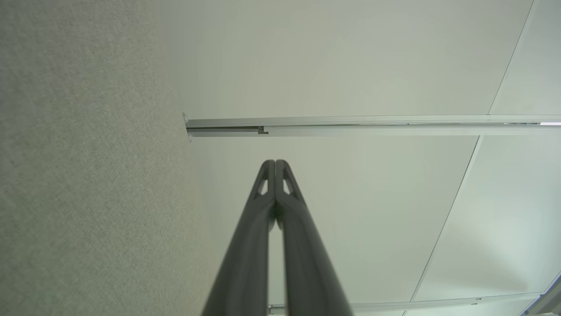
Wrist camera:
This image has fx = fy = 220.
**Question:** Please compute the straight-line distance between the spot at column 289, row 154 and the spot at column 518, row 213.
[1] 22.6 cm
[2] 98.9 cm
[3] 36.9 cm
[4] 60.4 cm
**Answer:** 2

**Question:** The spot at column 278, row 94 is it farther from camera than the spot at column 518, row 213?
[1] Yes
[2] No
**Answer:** 2

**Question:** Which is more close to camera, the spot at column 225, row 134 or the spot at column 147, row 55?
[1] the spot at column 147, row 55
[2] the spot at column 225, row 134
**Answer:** 1

